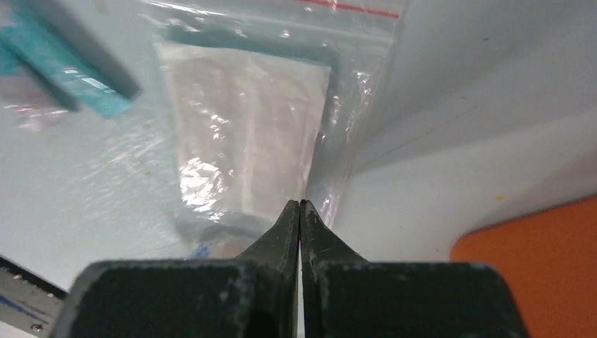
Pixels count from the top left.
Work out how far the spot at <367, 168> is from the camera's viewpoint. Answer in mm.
147 mm

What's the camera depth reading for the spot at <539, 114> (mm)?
120 mm

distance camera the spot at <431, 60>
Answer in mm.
111 mm

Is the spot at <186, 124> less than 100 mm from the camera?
Nope

